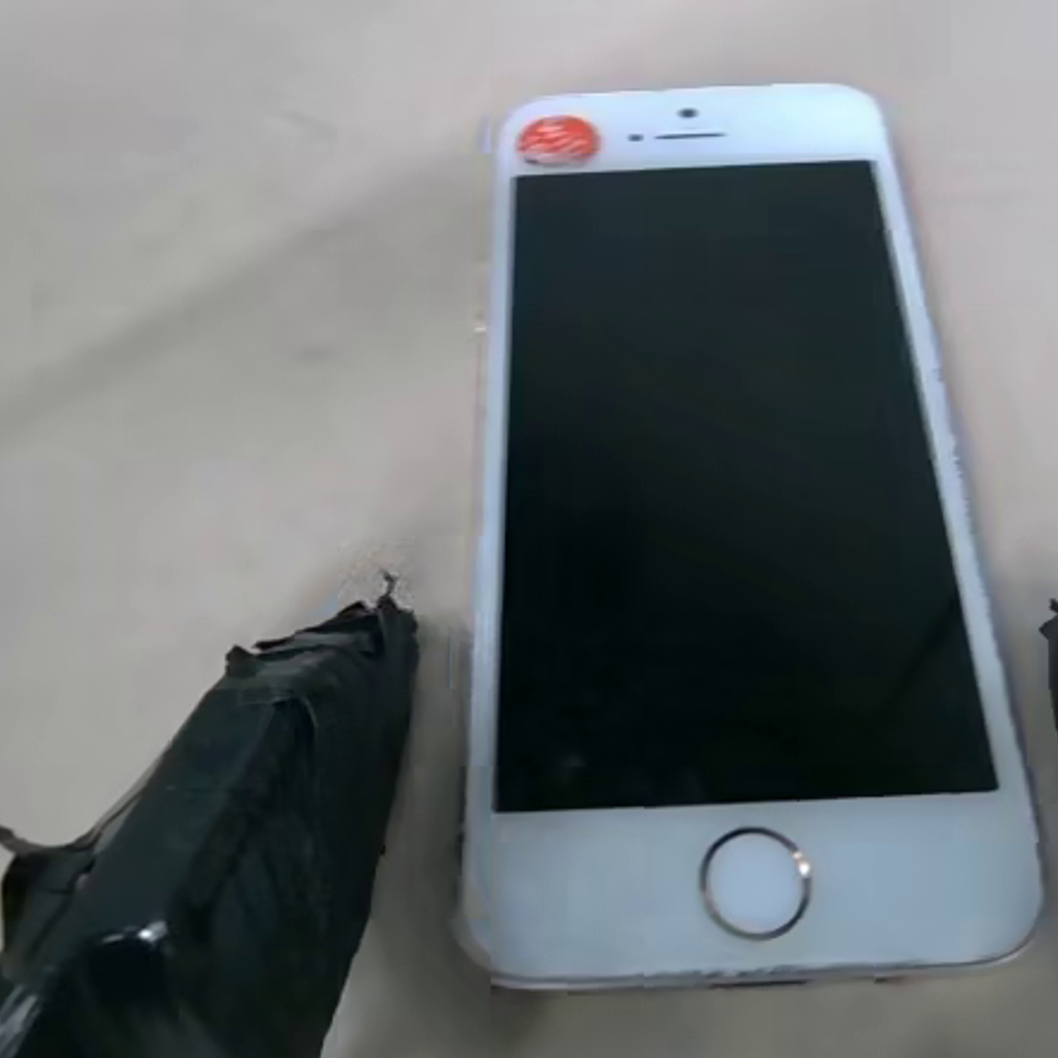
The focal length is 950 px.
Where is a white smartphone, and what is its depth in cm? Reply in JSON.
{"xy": [748, 771], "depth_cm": 9.1}
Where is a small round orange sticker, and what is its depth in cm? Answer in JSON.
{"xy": [556, 137], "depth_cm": 13.7}
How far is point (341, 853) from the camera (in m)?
0.07
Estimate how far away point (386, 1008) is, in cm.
8.7
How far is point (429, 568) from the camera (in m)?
0.11
